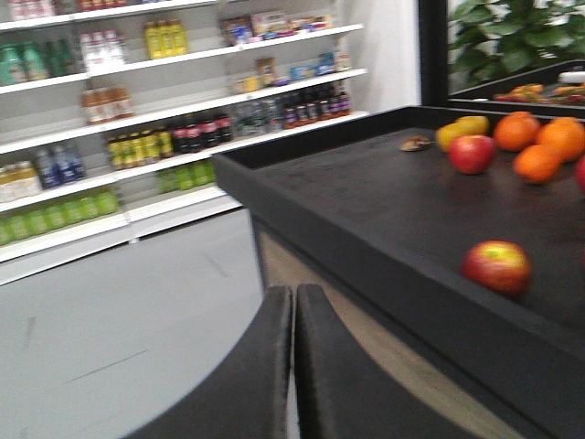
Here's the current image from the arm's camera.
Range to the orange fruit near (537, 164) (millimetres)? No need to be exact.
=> Roughly 869 millimeters from the viewpoint.
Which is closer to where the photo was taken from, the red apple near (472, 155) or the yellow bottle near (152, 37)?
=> Looks like the red apple.
